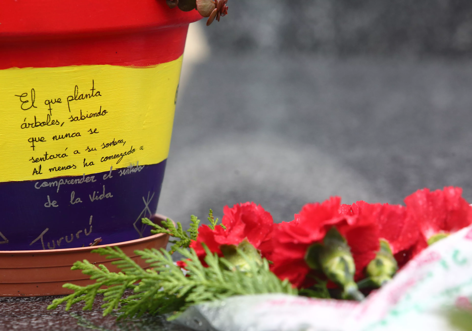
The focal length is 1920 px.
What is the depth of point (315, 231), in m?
1.200
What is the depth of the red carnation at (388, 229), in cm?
122.5
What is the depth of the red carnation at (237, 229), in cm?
124.9
